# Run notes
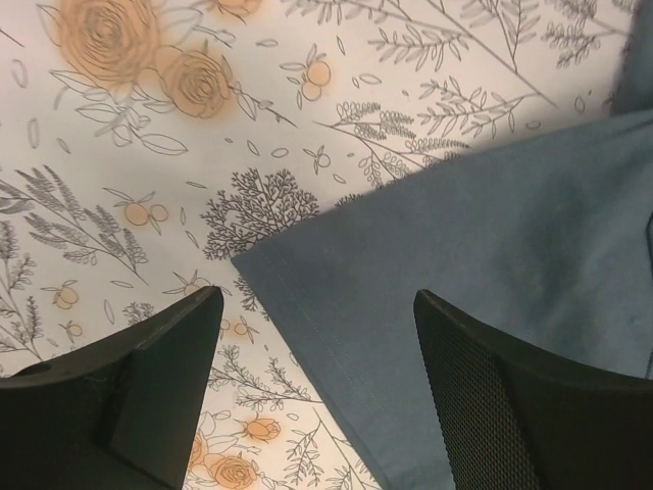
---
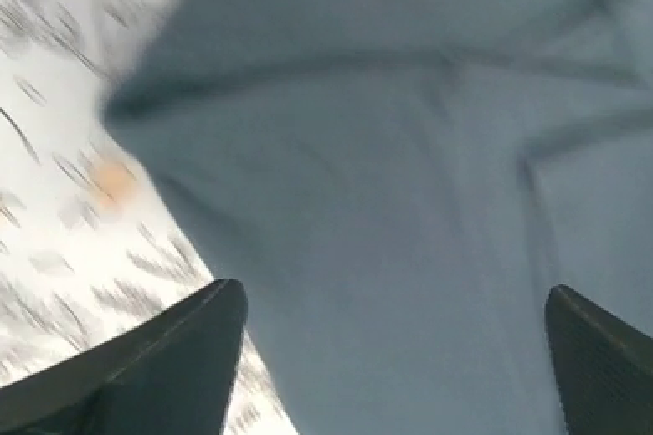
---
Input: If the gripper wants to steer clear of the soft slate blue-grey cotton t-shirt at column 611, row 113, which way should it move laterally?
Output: left
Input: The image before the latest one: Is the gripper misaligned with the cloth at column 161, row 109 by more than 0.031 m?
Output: yes
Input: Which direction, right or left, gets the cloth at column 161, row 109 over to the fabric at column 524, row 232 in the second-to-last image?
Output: right
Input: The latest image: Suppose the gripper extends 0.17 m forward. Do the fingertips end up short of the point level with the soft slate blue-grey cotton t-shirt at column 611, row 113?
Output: no
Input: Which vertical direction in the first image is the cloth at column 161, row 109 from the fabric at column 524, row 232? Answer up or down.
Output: up
